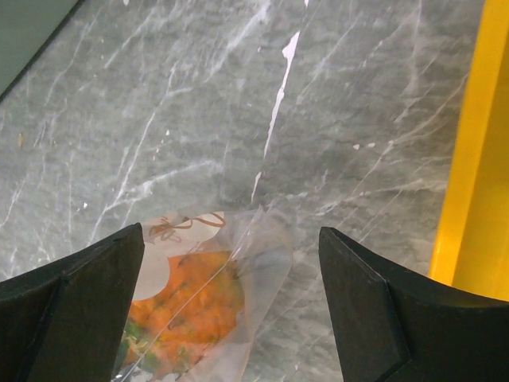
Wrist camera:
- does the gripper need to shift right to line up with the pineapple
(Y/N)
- N
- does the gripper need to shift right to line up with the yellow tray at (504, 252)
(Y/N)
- Y
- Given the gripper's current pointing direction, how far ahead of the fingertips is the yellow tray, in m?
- 0.03 m
